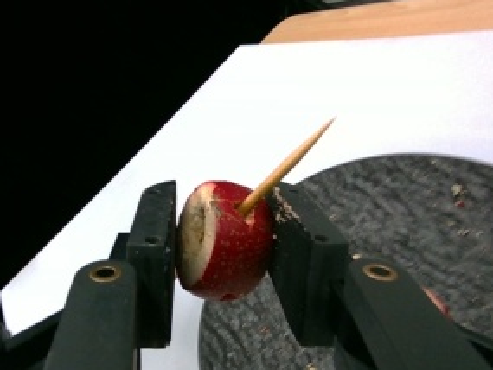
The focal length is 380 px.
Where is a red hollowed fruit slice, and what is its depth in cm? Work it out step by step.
Pixel: (225, 237)
Edge pixels: (223, 300), (229, 182)
Size in pixels = √((229 − 223)² + (300 − 182)²) = 118 px
Physical size ≈ 2.8 cm
Distance = focal length × physical size / size in pixels = 380 × 2.8 / 118 = 9.0 cm
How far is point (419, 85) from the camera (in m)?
0.302
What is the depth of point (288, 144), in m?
0.355
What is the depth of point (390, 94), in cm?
31.6
